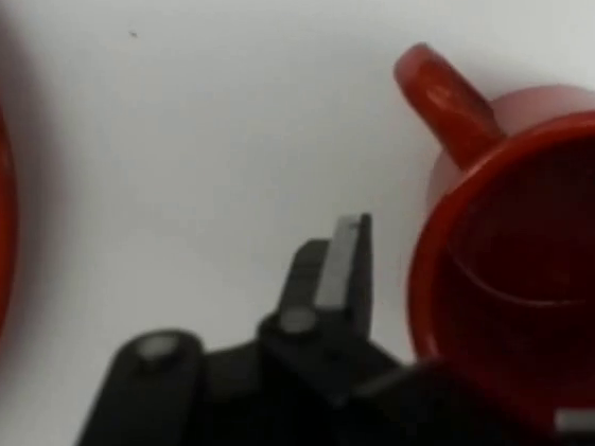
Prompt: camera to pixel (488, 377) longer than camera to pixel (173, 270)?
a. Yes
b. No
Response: b

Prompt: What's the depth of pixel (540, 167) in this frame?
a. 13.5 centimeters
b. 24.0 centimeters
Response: b

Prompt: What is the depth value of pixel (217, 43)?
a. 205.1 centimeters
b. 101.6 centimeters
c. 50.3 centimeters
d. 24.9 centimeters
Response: d

